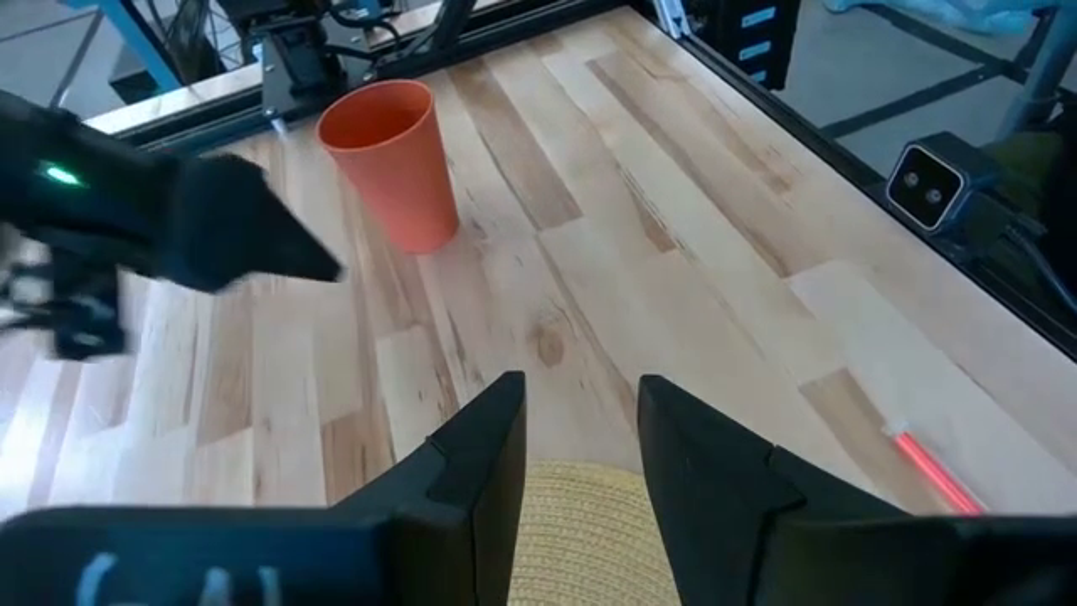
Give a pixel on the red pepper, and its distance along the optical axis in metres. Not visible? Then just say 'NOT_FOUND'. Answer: NOT_FOUND
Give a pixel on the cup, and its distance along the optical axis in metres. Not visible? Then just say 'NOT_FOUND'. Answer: column 391, row 160, 0.356m
